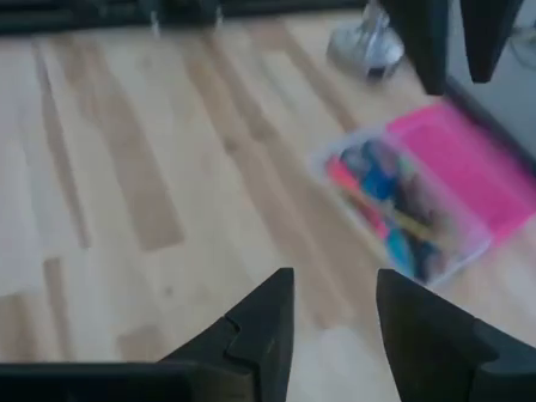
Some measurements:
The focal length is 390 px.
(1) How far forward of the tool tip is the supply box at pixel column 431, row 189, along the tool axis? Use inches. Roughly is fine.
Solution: 15 inches
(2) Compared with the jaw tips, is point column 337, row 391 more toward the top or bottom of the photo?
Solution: bottom
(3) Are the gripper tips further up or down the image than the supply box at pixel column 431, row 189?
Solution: down
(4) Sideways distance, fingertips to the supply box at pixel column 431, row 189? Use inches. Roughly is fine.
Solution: right by 6 inches
